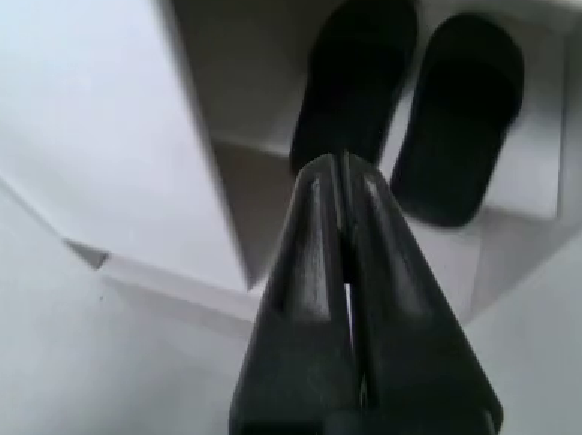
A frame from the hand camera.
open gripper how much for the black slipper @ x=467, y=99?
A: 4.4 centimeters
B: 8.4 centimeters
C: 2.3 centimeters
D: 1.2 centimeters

B: 8.4 centimeters

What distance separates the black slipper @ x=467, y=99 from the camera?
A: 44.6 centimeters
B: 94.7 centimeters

A: 44.6 centimeters

